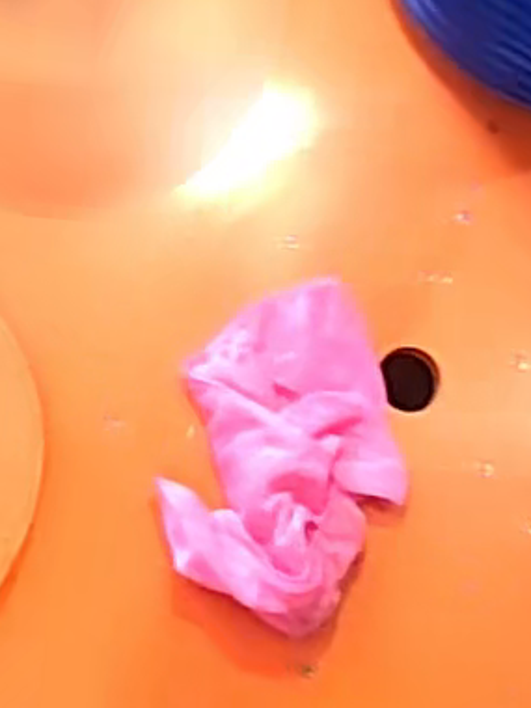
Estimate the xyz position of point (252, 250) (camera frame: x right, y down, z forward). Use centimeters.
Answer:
(-1.0, -7.4, 81.4)

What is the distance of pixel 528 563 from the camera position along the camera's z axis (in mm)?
790

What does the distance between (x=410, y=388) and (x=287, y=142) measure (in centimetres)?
19.5

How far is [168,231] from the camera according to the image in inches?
31.86

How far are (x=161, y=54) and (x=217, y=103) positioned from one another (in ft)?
0.18

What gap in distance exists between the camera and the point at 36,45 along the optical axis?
0.81 meters

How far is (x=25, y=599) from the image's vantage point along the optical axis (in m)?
0.77

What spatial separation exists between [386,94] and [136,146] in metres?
0.19

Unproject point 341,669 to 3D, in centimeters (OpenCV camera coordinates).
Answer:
(4.6, 19.6, 76.7)

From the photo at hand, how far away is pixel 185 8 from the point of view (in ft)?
2.70

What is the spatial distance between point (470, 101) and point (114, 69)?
0.860 feet

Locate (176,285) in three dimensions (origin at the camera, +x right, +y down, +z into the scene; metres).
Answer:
(-0.063, -0.048, 0.803)

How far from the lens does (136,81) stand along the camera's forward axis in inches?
32.13

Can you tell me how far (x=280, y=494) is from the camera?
0.74 m

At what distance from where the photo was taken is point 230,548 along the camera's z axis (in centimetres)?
73.7

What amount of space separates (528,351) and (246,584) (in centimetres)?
25.2

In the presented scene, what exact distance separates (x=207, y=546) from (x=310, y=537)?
0.210 ft

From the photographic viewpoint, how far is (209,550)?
73.5cm
